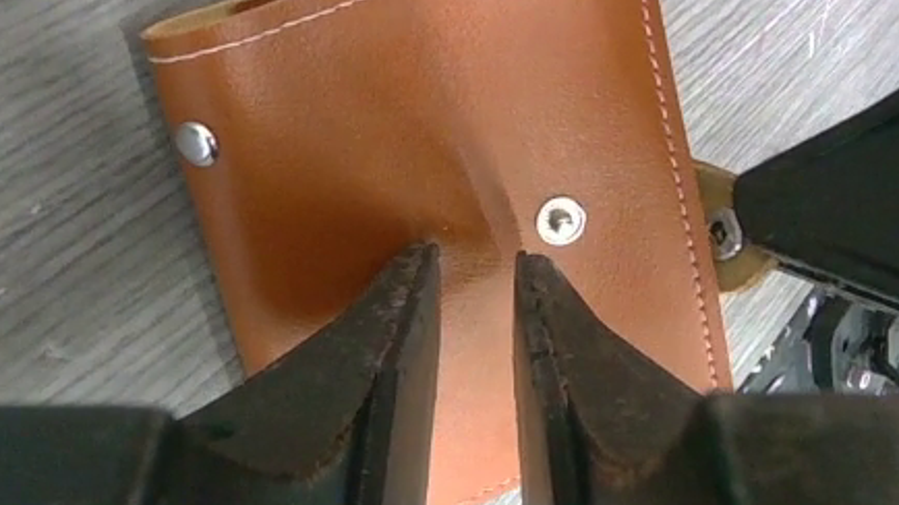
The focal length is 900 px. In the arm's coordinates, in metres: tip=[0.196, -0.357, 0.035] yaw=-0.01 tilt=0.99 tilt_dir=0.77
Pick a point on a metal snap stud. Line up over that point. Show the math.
Metal snap stud: at (560, 218)
Where the gripper would land: (469, 267)
Offset right in the picture ≈ 0.015 m
Offset up in the picture ≈ 0.006 m
Picture right, in the arm's axes = (cos(yaw), sin(yaw)) = (cos(-0.01), sin(-0.01)) = (1.000, -0.010)
Picture up, in the arm's axes = (-sin(yaw), cos(yaw)) = (0.010, 1.000)
Move = offset right * picture right + offset up * picture up = 0.015 * (1.000, -0.010) + 0.006 * (0.010, 1.000) = (0.015, 0.006) m
Goal = tip + move = (0.196, -0.357) + (0.015, 0.006) = (0.211, -0.351) m
Length of the move = sqrt(0.015^2 + 0.006^2) = 0.016 m
Already lined up (within 0.02 m)? 0.016 < 0.02, so yes
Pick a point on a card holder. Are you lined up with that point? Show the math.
Card holder: at (436, 114)
Where the gripper would land: (469, 267)
Offset right in the picture ≈ -0.007 m
Offset up in the picture ≈ 0.027 m
Picture right, in the arm's axes = (cos(yaw), sin(yaw)) = (cos(-0.01), sin(-0.01)) = (1.000, -0.010)
Picture up, in the arm's axes = (-sin(yaw), cos(yaw)) = (0.010, 1.000)
Move = offset right * picture right + offset up * picture up = -0.007 * (1.000, -0.010) + 0.027 * (0.010, 1.000) = (-0.007, 0.027) m
Goal = tip + move = (0.196, -0.357) + (-0.007, 0.027) = (0.189, -0.330) m
Length of the move = sqrt((-0.007)^2 + 0.027^2) = 0.028 m
Lined up (within 0.02 m)? 0.028 >= 0.02, so no
